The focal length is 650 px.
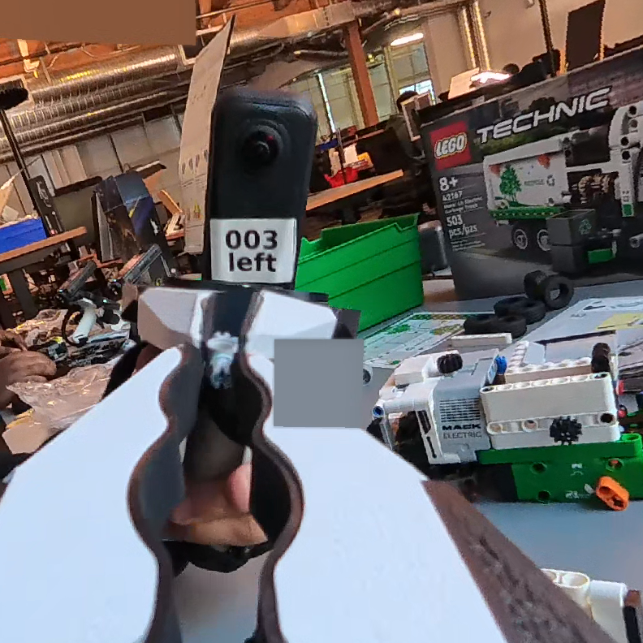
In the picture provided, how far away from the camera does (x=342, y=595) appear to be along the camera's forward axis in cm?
7.5

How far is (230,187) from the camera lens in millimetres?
296

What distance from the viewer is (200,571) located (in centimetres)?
34.8

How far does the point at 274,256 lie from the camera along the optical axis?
0.310 metres

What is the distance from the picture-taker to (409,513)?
8.9cm
